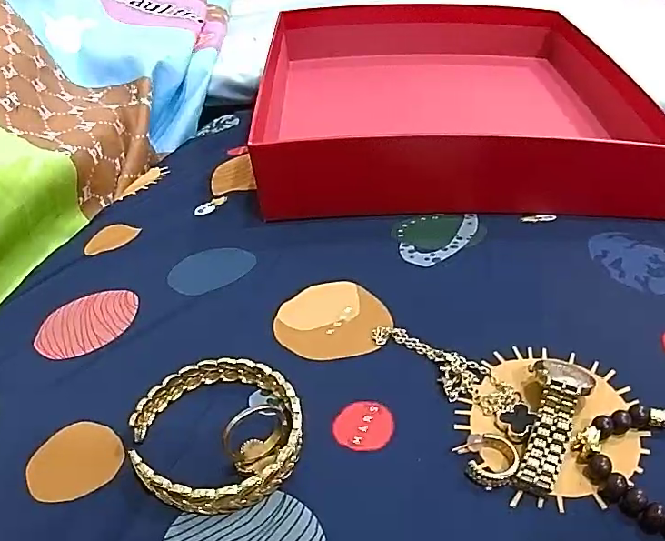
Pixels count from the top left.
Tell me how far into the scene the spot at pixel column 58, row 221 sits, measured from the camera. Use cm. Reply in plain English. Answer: Roughly 31.2 cm from the viewpoint.
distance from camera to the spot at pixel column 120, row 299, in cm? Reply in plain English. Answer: Its depth is about 24.1 cm.
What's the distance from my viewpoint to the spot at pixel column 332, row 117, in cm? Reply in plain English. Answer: 38.0 cm from the camera.
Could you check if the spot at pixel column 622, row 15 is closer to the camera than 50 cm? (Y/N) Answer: N
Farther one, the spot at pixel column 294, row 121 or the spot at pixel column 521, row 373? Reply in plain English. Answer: The spot at pixel column 294, row 121 sits farther back.
